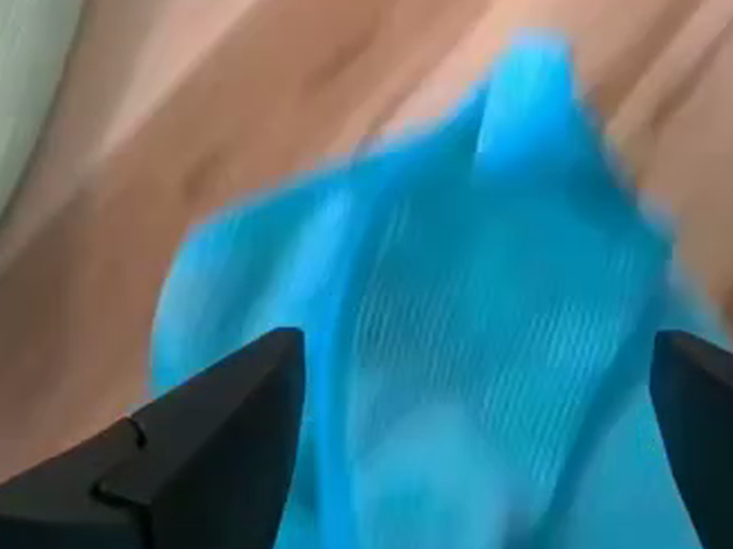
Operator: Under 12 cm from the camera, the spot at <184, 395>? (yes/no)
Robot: yes
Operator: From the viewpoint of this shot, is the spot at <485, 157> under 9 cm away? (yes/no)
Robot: no
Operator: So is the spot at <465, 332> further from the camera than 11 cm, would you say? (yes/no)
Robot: yes
